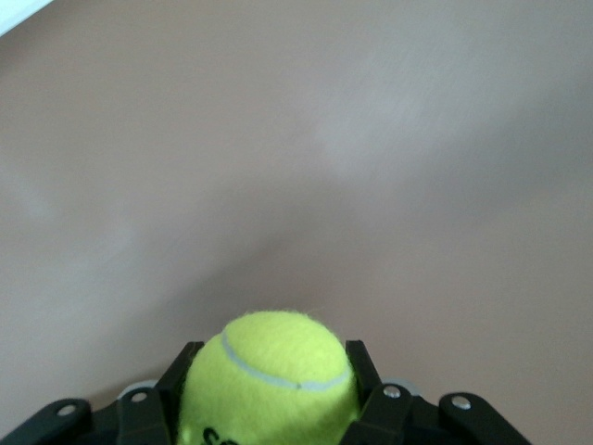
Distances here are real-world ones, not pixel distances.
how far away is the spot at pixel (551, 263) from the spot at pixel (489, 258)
6 centimetres

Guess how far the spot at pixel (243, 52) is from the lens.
32 centimetres

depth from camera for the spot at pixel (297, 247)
34 centimetres

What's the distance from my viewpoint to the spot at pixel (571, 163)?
32 centimetres

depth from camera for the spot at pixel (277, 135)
33 centimetres

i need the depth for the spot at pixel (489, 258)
34 centimetres

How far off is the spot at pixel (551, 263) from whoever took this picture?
33 centimetres

